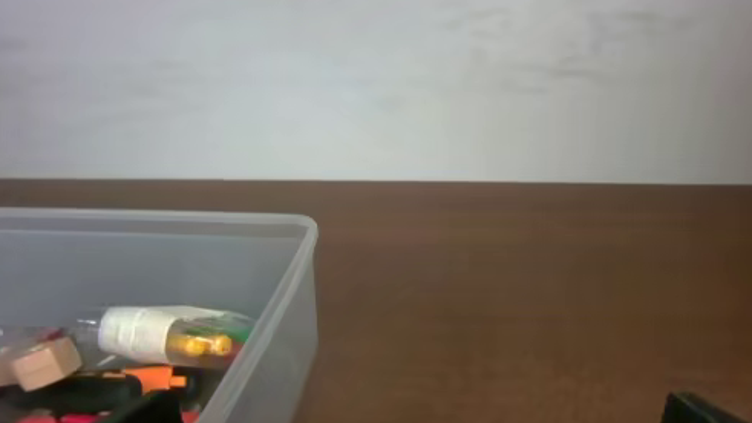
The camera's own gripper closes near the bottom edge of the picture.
In which lateral direction, left or right, does the container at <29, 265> sit relative to the gripper?
=> Left
Give the horizontal offset in the image from the fingertips to the label at <135, 327>. I need it in cm.
=> 17.0 cm to the left
How much does the wrist need to advance for the fingertips to be even with the container? I need it in cm.
=> 24.7 cm
